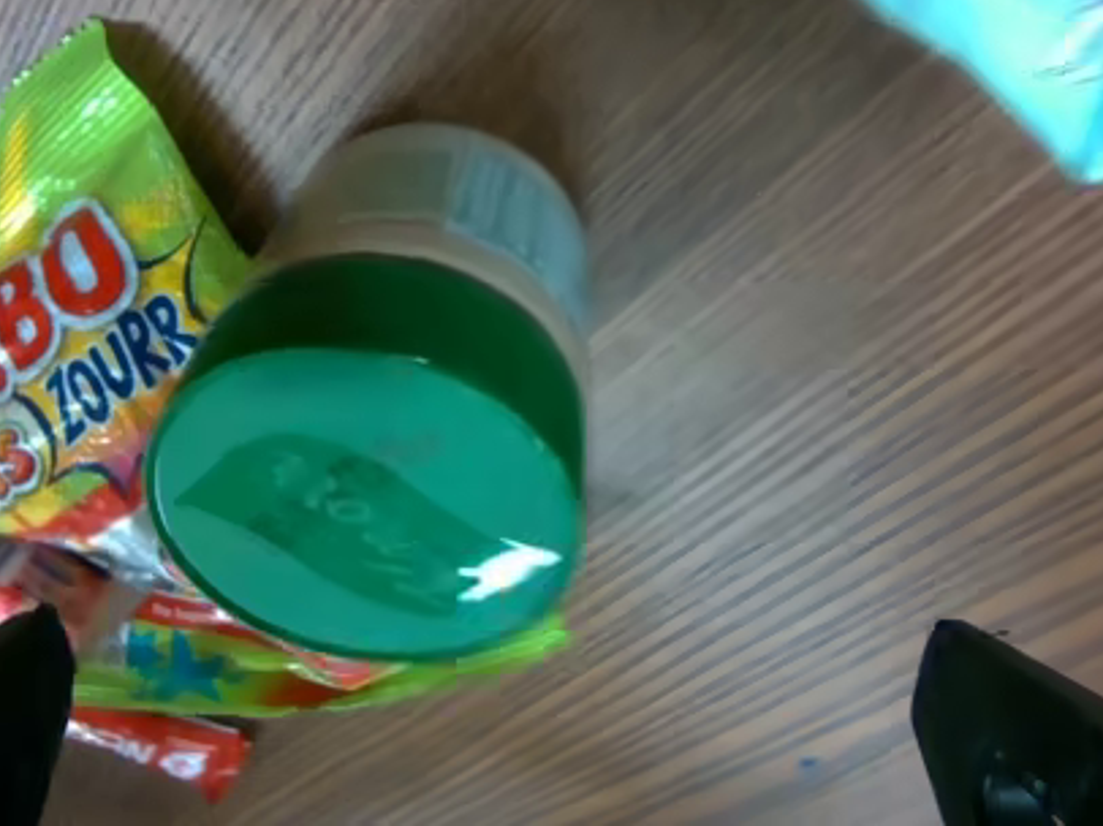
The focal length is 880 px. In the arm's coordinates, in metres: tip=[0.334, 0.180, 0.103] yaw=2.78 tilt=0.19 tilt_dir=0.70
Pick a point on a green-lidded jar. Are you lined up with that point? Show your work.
Green-lidded jar: at (370, 501)
Spot straight below the gripper: (513, 460)
Offset right in the picture ~ -0.020 m
Offset up in the picture ~ -0.009 m
Picture right, in the arm's axes = (cos(yaw), sin(yaw)) = (cos(2.78), sin(2.78)) = (-0.935, 0.354)
Picture up, in the arm's axes = (-sin(yaw), cos(yaw)) = (-0.354, -0.935)
Move = offset right * picture right + offset up * picture up = -0.020 * (-0.935, 0.354) + (-0.009) * (-0.354, -0.935) = (0.022, 0.001) m
New position = tip + move = (0.334, 0.180) + (0.022, 0.001) = (0.356, 0.181) m
Distance to move = sqrt(0.022**2 + 0.001**2) = 0.022 m
Lined up (within 0.02 m)? 0.022 >= 0.02, so no
